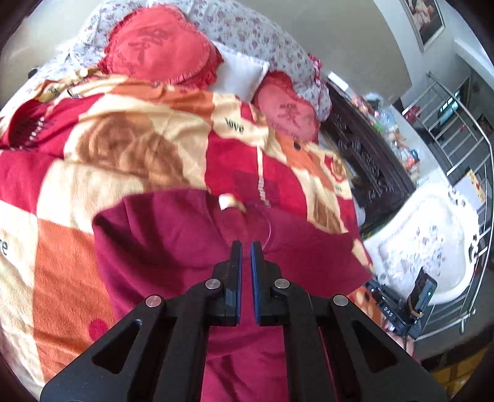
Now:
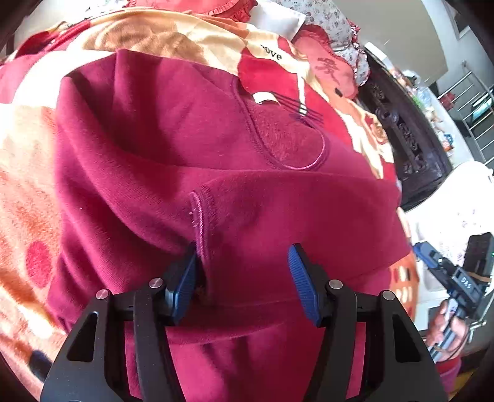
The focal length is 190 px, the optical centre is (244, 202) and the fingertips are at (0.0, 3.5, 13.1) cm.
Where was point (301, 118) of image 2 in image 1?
[255, 208]
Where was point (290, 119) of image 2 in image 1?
[245, 220]
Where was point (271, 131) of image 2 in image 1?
[231, 235]
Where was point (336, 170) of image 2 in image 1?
[282, 244]
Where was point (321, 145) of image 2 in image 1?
[268, 232]
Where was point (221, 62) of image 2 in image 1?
[192, 157]
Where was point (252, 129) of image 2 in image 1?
[219, 237]
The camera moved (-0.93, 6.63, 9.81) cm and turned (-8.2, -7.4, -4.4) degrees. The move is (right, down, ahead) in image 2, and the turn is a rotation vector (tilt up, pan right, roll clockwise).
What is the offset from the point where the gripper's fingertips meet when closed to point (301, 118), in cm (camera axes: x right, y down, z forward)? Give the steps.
Match in image 1: (255, 208)
Lens distortion: too large to triangulate
Estimated depth ≈ 20.3 cm
Right of the camera ≈ 6.8 cm
Down from the camera ≈ -9.8 cm
From the fingertips = (right, down, depth) - fingertips = (6.8, -9.8, 20.3) - (0.0, 3.5, 13.1) = (6.8, -13.3, 7.2) cm
If I closed now, would that point be between the fingertips? no
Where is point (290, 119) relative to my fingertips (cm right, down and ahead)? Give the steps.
Match in image 1: (245, 220)
Lens distortion: too large to triangulate
Estimated depth ≈ 16.6 cm
Right of the camera ≈ 4.5 cm
Down from the camera ≈ -7.9 cm
From the fingertips = (right, down, depth) - fingertips = (4.5, -7.9, 16.6) - (0.0, 3.5, 13.1) = (4.5, -11.4, 3.5) cm
If I closed now, would that point be between the fingertips? no
